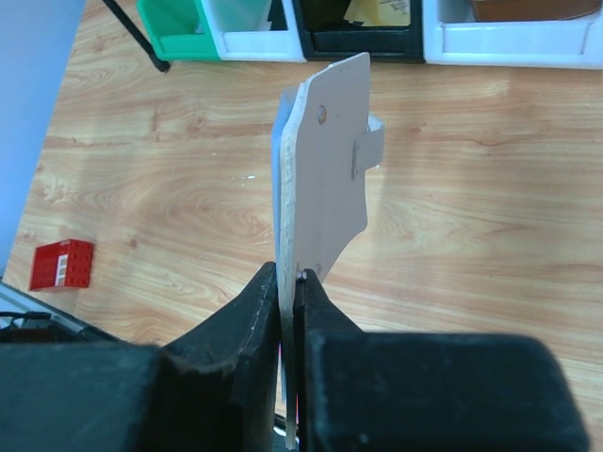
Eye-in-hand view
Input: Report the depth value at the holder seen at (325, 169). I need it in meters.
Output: Roughly 0.165 meters
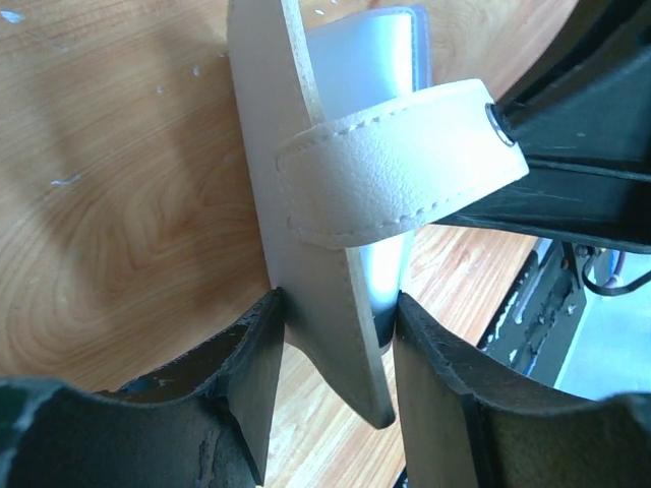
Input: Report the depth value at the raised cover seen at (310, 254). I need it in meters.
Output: Roughly 0.117 meters
